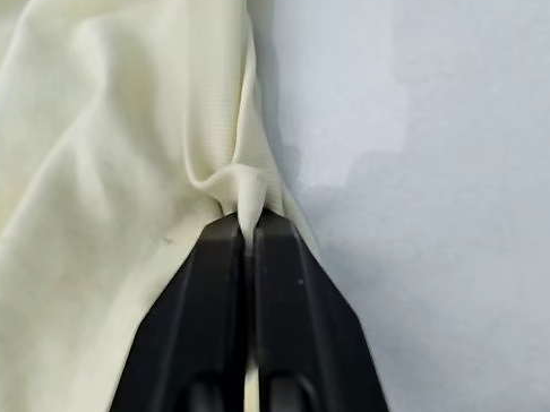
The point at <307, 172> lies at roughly 8.9 centimeters from the camera.
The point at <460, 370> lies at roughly 7.3 centimeters from the camera.
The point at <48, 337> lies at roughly 9.2 centimeters from the camera.
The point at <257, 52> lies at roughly 9.5 centimeters from the camera.
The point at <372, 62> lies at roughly 8.6 centimeters from the camera.
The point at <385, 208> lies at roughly 8.1 centimeters from the camera.
